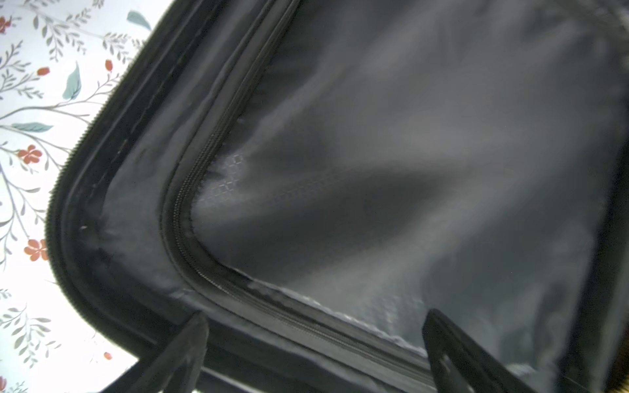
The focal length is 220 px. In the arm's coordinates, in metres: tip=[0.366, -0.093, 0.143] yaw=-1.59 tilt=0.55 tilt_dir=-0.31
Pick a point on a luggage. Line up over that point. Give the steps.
Luggage: at (333, 168)
Going straight down, the gripper lands at: (300, 290)
Gap right in the image ~ 0.024 m
Gap up in the image ~ 0.073 m
Image right, in the arm's axes = (cos(yaw), sin(yaw)) = (cos(-1.59), sin(-1.59)) = (-0.019, -1.000)
Image up, in the arm's axes = (-sin(yaw), cos(yaw)) = (1.000, -0.019)
Move = gap right * image right + gap up * image up = 0.024 * (-0.019, -1.000) + 0.073 * (1.000, -0.019) = (0.073, -0.025) m
New position = tip + move = (0.366, -0.093) + (0.073, -0.025) = (0.439, -0.118) m
Distance to move = sqrt(0.073**2 + (-0.025)**2) = 0.077 m
Lined up before the move (within 0.02 m)? 0.077 >= 0.02, so no
